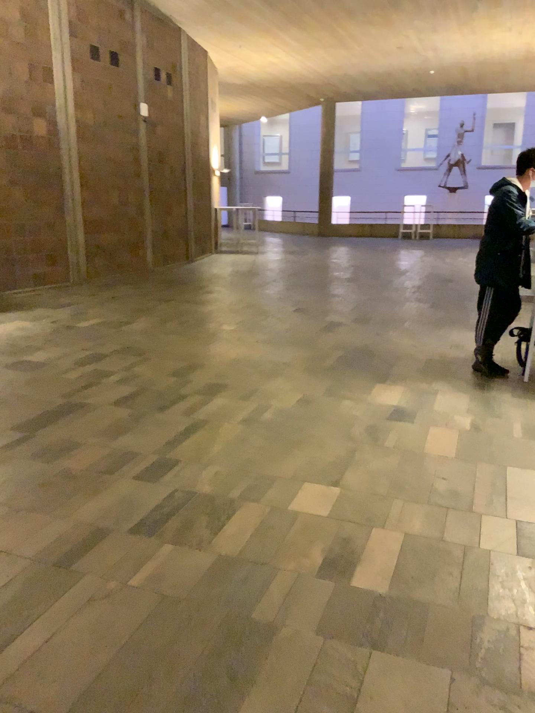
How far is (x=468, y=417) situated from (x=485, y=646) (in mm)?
2176

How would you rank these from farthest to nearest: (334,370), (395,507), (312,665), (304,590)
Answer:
(334,370)
(395,507)
(304,590)
(312,665)

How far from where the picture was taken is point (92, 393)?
14.3 feet

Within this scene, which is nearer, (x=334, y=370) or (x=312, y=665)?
(x=312, y=665)

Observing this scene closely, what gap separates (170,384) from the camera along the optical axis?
4.54m

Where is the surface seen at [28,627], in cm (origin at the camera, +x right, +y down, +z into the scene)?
(-82, 96, 205)

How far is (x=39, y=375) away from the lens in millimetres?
4656

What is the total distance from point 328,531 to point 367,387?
198 cm

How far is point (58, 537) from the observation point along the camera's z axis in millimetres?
2572

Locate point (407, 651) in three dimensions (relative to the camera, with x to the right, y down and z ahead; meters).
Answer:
(0.46, 0.99, 1.93)

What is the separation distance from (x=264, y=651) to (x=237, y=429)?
1913 millimetres

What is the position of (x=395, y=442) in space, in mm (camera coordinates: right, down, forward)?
(777, 566, 3564)

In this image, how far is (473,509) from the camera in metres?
2.81

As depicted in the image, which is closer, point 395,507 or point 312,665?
point 312,665

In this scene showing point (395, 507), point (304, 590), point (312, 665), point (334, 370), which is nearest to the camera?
point (312, 665)

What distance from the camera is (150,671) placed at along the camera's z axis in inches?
72.9

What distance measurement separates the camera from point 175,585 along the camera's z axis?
2.27 meters

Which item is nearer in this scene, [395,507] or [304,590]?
[304,590]

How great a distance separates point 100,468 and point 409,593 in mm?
1785

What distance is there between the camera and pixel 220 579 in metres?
2.30

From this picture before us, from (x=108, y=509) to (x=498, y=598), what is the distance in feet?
5.66

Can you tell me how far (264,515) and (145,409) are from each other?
1.58 meters

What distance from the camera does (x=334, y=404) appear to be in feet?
13.7
